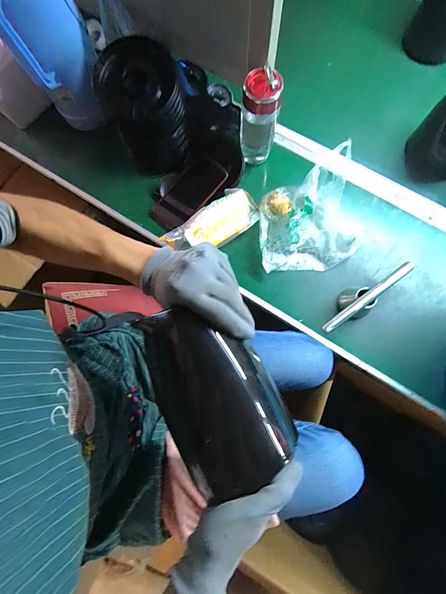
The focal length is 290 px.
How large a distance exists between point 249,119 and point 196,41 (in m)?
0.32

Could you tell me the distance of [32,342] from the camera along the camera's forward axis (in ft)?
0.94

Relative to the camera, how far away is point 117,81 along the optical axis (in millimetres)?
515

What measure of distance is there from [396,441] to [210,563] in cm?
76.4

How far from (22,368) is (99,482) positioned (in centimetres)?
20.5

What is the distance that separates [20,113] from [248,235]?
574mm

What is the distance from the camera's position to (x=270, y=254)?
0.58 meters

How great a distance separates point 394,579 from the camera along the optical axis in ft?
2.12

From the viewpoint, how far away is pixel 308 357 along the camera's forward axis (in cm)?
50.8

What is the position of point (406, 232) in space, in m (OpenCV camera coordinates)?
(0.384, -0.135, 0.616)

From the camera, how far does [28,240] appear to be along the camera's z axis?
35.4cm

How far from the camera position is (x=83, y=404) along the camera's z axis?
34.8cm

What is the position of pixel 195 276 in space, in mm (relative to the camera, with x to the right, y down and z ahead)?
(-26, -19, 279)

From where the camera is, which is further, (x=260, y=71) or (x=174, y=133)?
(x=174, y=133)

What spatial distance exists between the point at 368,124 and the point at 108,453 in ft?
3.54

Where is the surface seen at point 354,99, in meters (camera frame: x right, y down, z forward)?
(0.395, -0.596, 0.884)

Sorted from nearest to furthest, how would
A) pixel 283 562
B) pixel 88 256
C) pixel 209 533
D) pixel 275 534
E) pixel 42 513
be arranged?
pixel 42 513
pixel 209 533
pixel 88 256
pixel 283 562
pixel 275 534

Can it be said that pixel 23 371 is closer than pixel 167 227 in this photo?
Yes

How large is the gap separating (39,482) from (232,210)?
50.8cm

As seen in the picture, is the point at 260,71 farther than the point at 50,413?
Yes

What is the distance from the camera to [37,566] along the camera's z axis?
225 millimetres

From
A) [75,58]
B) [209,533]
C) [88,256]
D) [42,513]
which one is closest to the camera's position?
[42,513]

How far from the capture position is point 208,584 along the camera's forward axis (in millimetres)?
252
